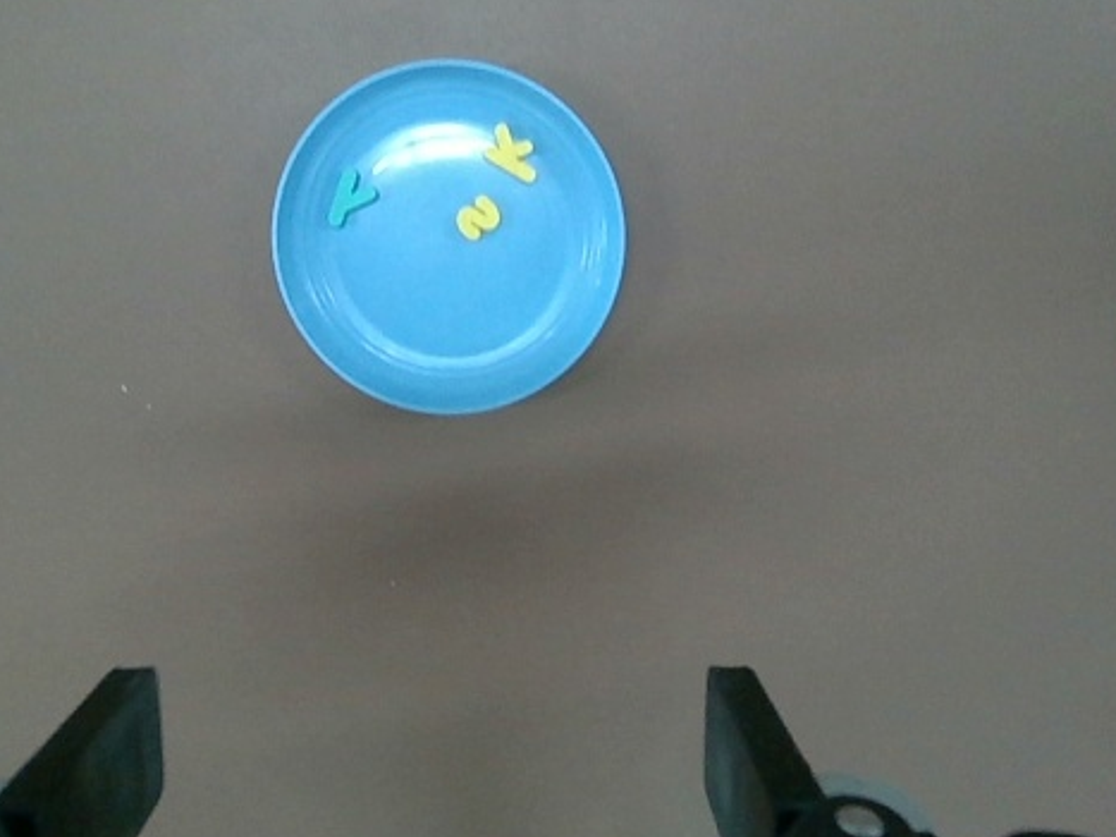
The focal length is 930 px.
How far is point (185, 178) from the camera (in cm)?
53.6
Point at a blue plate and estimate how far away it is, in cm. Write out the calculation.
Location: (440, 350)
Edge pixels: (273, 237), (627, 237)
Size in the image = 627 - 273 = 354 px
Actual size ≈ 19.9 cm
Depth = focal length · actual size / size in the image = 930 · 19.9 / 354 = 52.3 cm
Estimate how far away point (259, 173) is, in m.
0.537
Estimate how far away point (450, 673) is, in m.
0.592
